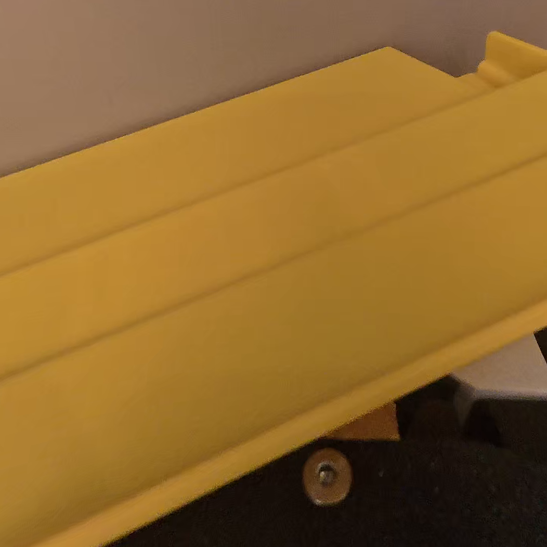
[INFO] estimated depth of the point at (x=275, y=326) (m): 0.062
[INFO] the point at (x=214, y=254) distance from viewpoint (m): 0.075
[INFO] farther from lens, the point at (x=478, y=155) or the point at (x=96, y=152): point at (x=96, y=152)
